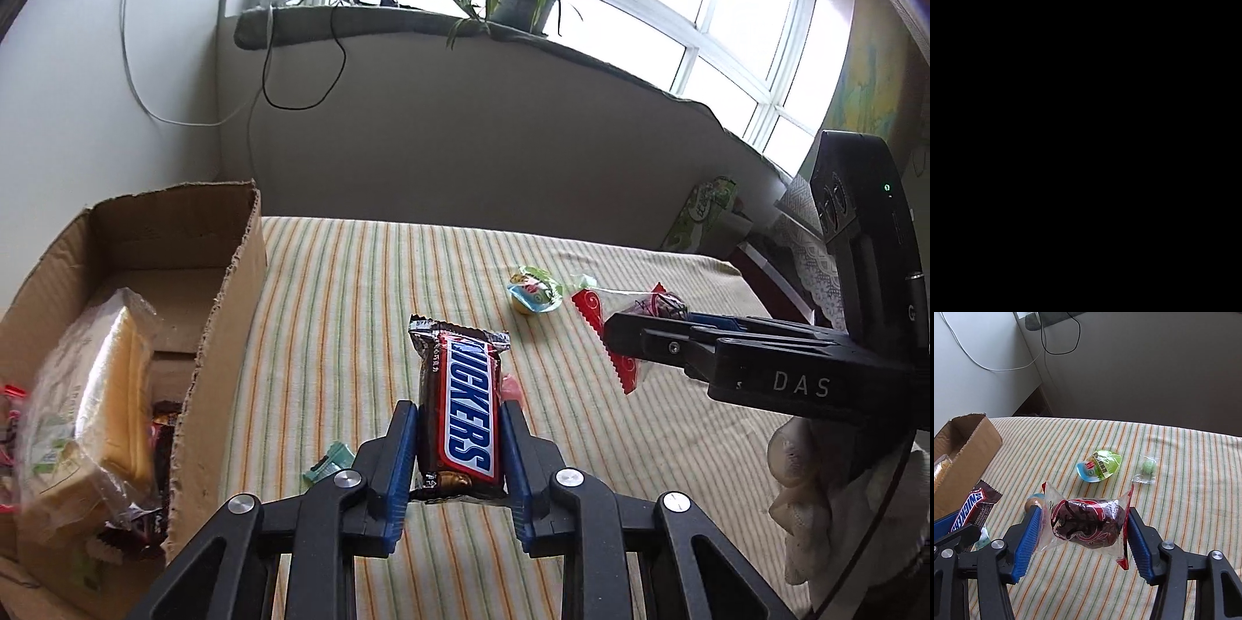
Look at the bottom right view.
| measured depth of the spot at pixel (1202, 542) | 13.7 cm |
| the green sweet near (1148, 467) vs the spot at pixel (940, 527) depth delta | 6.6 cm |
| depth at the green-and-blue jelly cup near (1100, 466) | 19.6 cm |
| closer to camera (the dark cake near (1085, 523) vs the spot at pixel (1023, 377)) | the dark cake near (1085, 523) |
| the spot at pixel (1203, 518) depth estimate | 15.0 cm |
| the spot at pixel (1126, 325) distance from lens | 40.7 cm |
